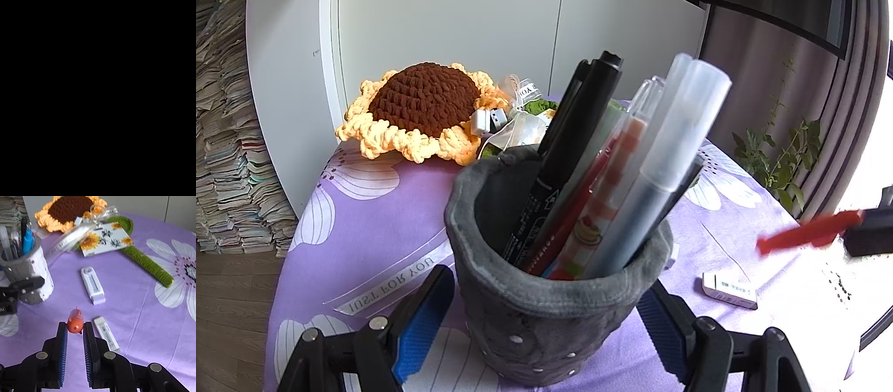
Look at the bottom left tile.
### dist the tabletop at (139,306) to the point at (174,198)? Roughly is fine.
About 22in.

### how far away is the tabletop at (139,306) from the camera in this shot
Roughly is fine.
About 10in.

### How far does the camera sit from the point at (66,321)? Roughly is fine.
About 9in.

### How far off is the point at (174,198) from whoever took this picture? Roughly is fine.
About 20in.

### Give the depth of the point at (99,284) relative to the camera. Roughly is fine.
About 10in.

